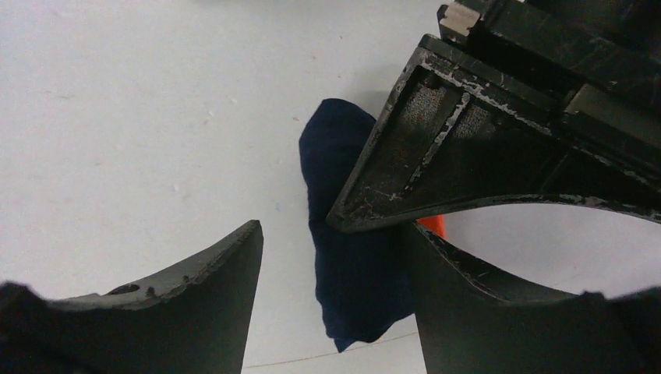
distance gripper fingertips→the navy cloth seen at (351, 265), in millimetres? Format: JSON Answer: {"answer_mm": 19}
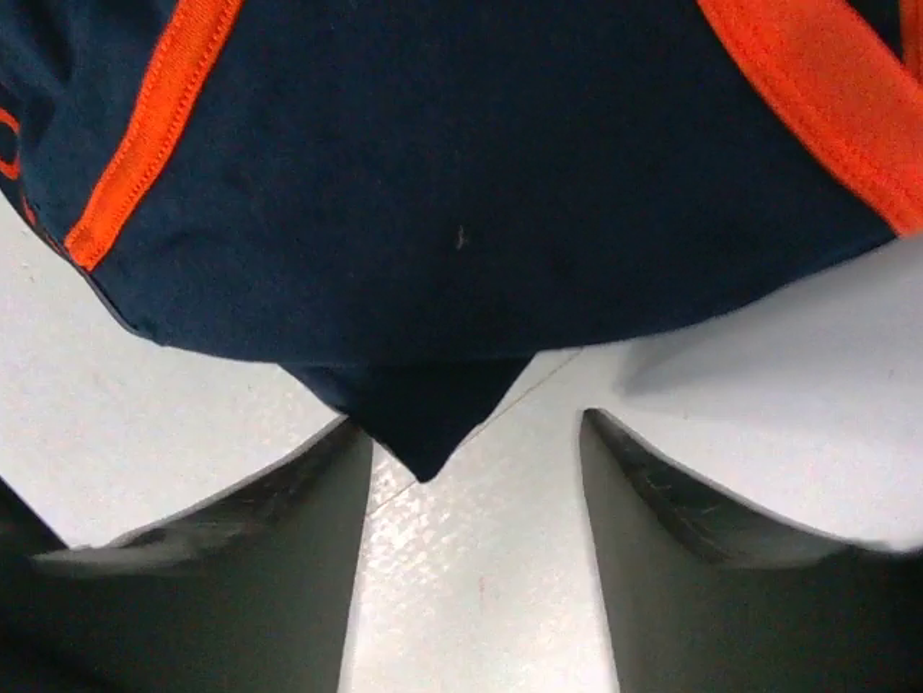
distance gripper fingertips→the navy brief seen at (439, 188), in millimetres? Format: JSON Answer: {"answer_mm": 56}
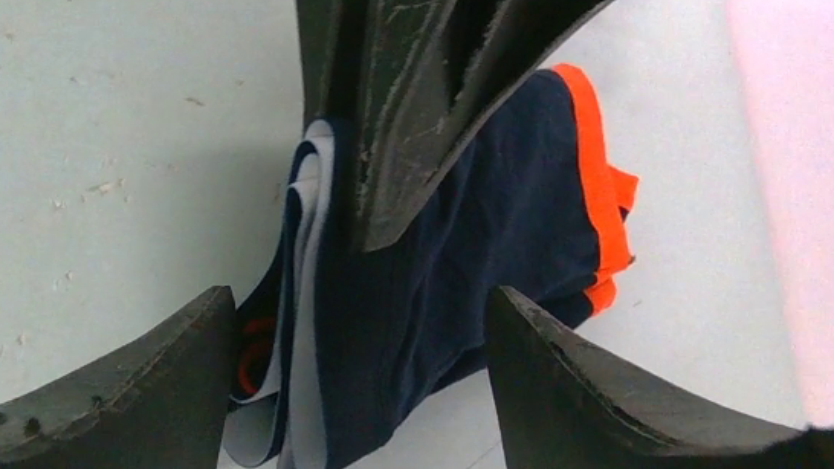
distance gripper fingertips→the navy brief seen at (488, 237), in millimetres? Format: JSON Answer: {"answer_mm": 79}
